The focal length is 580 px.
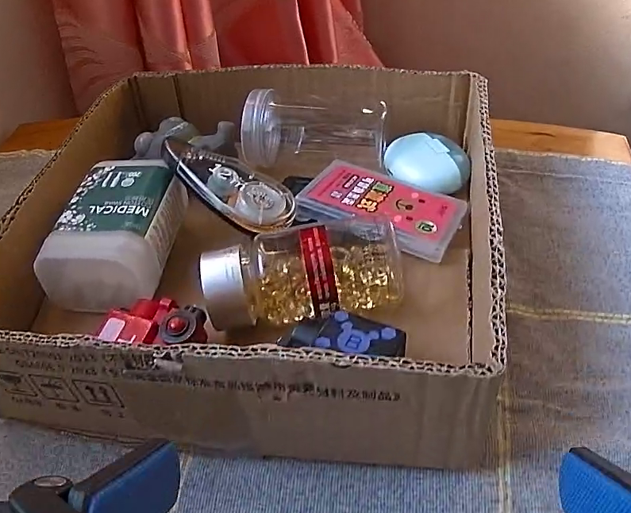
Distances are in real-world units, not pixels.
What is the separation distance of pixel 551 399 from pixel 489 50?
3.080 ft

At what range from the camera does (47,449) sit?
0.886 ft

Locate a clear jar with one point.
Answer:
(313, 129)

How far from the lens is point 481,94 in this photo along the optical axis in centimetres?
35.0

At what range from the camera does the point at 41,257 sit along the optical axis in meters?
0.289

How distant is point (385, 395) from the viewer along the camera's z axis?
206mm

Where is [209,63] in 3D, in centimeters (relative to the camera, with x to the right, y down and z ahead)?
(-11.8, -21.1, 61.8)

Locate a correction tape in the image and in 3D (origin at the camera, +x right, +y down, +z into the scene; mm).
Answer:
[233, 192], at (-44, -35, 317)

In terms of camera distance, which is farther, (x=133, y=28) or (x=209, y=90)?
(x=133, y=28)

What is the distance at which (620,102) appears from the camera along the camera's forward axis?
3.497 ft

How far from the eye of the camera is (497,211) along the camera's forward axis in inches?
10.22

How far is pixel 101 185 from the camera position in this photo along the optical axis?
0.320m

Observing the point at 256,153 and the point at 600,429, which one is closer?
the point at 600,429

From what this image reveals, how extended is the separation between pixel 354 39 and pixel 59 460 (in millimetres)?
851

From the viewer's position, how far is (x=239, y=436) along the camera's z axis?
243 millimetres

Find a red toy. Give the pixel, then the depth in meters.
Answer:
[150, 319], 0.275 meters

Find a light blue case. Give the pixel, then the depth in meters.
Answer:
(428, 164), 0.359 meters

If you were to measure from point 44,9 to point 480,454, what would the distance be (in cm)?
60.0

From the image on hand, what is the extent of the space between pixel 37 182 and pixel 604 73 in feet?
3.513

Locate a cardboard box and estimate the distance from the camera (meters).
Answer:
(233, 403), 0.225 meters

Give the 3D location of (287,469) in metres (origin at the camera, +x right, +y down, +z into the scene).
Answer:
(-0.014, 0.095, 0.254)

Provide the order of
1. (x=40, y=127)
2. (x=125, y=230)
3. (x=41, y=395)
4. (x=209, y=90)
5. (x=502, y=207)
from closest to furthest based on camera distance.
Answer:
(x=41, y=395)
(x=125, y=230)
(x=502, y=207)
(x=209, y=90)
(x=40, y=127)

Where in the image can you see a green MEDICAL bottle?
(114,236)
